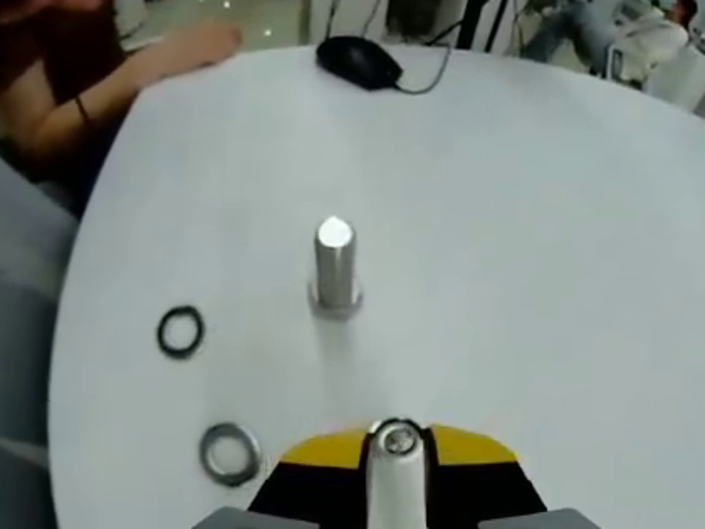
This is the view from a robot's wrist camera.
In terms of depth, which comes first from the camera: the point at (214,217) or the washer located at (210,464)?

the washer located at (210,464)

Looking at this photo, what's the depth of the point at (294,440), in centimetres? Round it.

17 centimetres

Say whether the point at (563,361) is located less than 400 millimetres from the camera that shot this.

yes

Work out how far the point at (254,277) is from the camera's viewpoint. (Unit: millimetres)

224 millimetres

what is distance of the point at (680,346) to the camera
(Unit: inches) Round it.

8 inches

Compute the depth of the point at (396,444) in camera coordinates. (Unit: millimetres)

119 millimetres

